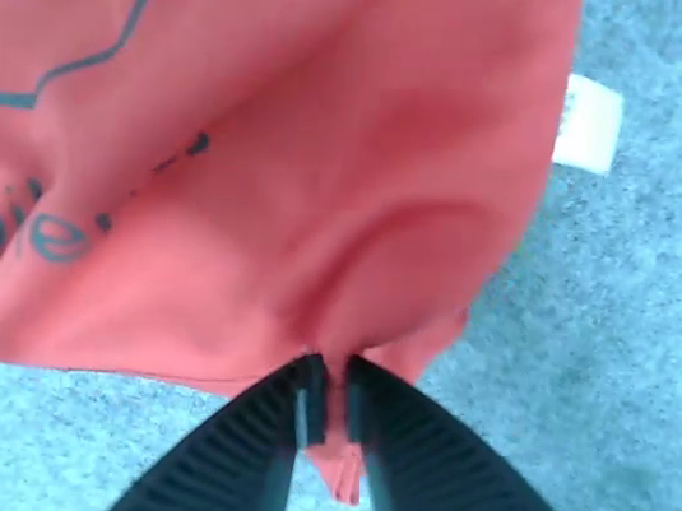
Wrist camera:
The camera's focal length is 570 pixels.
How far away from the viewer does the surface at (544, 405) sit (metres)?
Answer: Roughly 0.193 m.
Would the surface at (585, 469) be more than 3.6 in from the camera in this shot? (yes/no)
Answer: Yes.
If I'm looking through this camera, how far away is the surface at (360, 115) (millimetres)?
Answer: Roughly 145 mm.
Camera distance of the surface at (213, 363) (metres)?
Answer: Roughly 0.163 m.
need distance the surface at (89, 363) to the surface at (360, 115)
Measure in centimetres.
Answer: Roughly 10.4 cm.
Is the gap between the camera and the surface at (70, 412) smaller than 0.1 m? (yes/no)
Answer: No.
